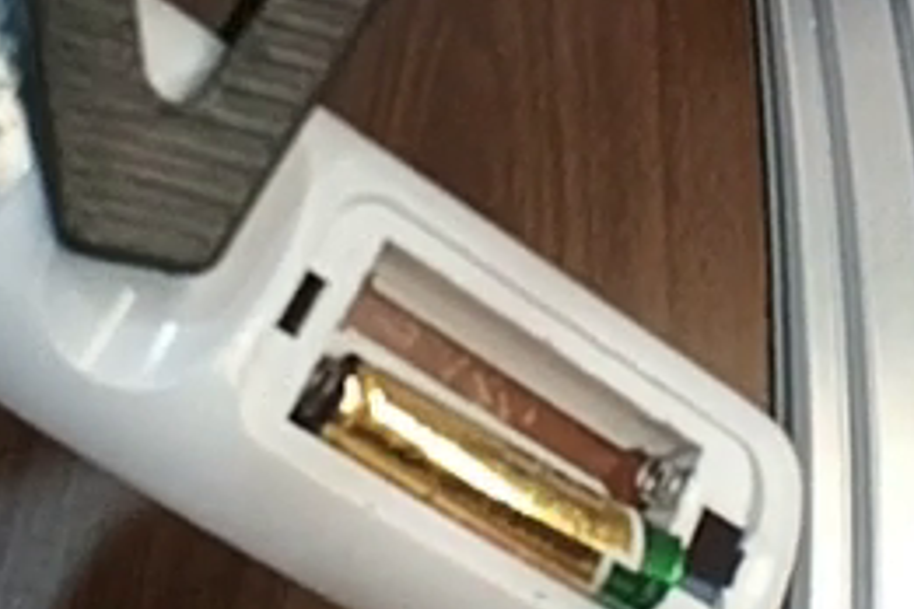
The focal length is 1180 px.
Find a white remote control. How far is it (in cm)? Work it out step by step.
Location: (383, 400)
Edges: (116, 471), (349, 130)
Size in the image = √((349 - 116)² + (471 - 130)²) = 413 px
Physical size ≈ 4.2 cm
Depth = focal length × physical size / size in the image = 1180 × 4.2 / 413 = 12.0 cm
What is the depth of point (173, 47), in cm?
10.9
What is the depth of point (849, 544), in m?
0.257
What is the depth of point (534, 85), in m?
0.330
